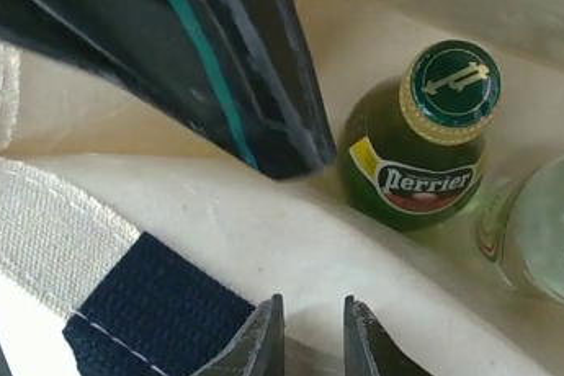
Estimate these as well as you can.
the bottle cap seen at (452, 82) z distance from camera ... 18 cm
